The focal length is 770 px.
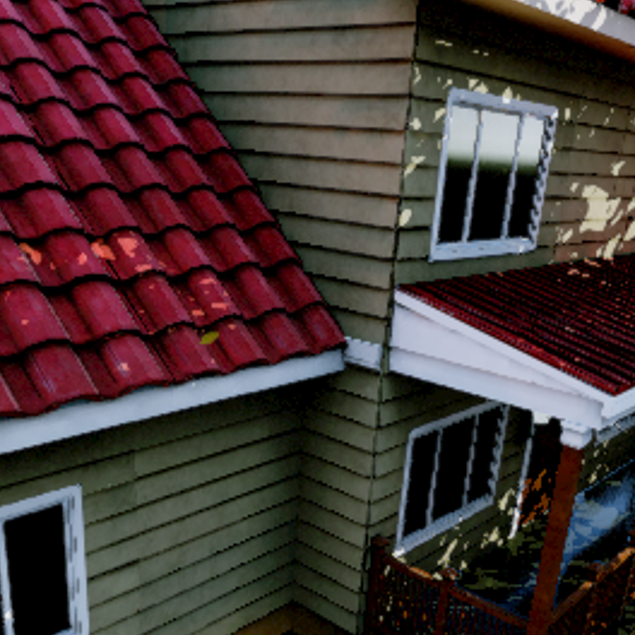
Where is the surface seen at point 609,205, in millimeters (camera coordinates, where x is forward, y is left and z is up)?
(9734, -3566, 1285)

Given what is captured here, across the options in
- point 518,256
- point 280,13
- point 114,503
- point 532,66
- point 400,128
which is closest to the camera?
point 114,503

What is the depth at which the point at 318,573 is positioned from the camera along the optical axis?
764 centimetres

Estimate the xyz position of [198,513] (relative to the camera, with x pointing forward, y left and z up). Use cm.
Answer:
(668, 106, -177)

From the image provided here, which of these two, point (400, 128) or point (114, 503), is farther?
point (400, 128)

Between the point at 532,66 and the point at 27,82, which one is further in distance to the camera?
the point at 532,66

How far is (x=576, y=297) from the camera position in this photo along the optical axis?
7734 millimetres

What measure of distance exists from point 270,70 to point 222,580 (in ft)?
15.3

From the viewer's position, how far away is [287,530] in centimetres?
766

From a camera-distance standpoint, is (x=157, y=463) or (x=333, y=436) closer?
(x=157, y=463)

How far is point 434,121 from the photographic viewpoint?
21.9 ft

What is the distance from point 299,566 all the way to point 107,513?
2.64 metres

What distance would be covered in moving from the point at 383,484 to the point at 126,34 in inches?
193

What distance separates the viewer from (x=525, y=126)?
26.0 ft

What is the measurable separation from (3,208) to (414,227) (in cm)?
323

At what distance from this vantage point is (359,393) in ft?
23.0

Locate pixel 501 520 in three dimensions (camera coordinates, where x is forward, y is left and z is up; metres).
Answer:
(9.38, -2.32, -2.59)

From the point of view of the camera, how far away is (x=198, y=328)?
6051 mm

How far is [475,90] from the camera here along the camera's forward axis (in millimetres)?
7030

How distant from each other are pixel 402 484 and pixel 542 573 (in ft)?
5.90

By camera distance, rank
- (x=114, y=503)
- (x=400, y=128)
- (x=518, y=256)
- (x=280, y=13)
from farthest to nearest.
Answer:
(x=518, y=256) > (x=280, y=13) > (x=400, y=128) > (x=114, y=503)

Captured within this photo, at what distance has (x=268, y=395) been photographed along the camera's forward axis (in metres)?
7.09

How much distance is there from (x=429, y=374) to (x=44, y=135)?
360 cm
